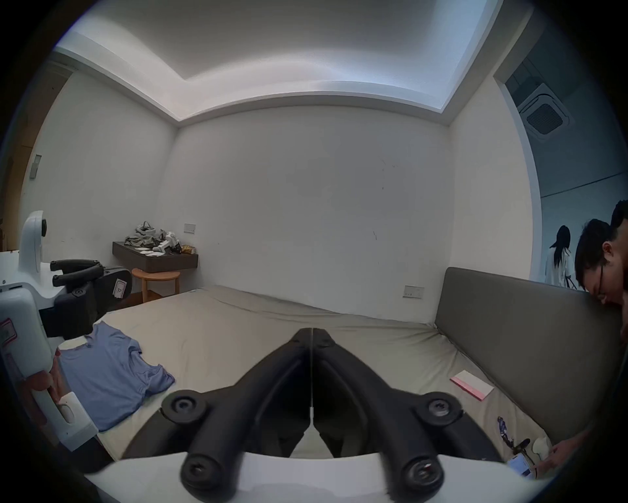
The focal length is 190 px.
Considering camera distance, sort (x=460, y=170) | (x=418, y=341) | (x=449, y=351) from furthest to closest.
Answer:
(x=460, y=170), (x=418, y=341), (x=449, y=351)

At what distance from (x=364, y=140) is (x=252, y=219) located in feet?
3.95

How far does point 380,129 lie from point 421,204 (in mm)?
760

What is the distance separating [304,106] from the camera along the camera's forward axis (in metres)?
1.48

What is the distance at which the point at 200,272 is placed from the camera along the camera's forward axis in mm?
1657

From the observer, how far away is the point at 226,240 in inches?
62.90

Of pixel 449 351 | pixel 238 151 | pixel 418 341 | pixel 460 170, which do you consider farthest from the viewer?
pixel 238 151

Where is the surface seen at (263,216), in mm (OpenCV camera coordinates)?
(-430, -298, 1533)

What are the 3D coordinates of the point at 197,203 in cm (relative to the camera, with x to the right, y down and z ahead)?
(-123.4, -51.2, 166.5)

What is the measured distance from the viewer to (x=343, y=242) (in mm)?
1425

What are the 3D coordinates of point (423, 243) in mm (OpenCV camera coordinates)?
(871, -69, 1315)

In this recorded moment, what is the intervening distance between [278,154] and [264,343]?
1.51 m

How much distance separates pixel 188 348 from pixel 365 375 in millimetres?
864

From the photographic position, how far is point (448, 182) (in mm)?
1258

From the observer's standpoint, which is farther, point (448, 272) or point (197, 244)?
point (197, 244)

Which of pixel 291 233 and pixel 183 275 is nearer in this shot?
pixel 291 233

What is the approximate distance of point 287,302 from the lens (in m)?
1.49

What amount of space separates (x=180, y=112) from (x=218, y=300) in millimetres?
2517

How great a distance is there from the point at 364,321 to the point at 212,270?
4.744ft

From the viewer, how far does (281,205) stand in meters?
1.51

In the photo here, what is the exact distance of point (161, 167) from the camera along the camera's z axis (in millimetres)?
1705

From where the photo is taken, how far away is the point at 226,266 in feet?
5.25

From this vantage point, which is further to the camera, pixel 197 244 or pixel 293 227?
pixel 197 244
